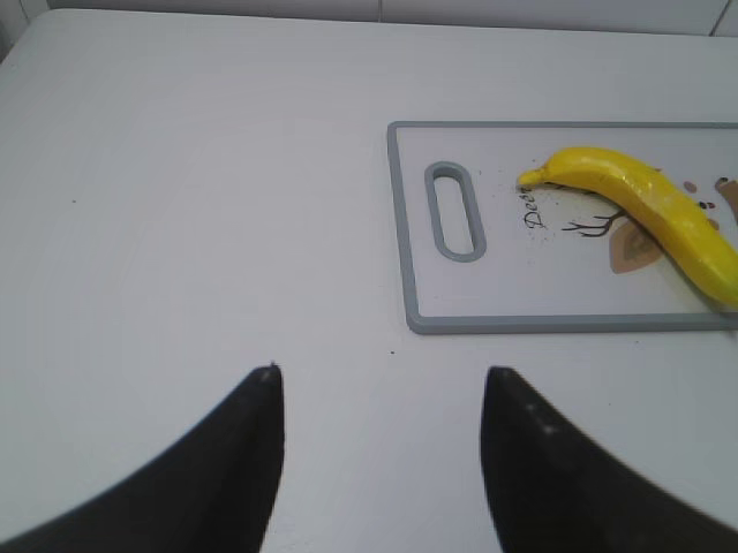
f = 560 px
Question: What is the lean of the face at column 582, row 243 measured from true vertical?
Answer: ~90°

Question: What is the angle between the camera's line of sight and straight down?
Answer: ~37°

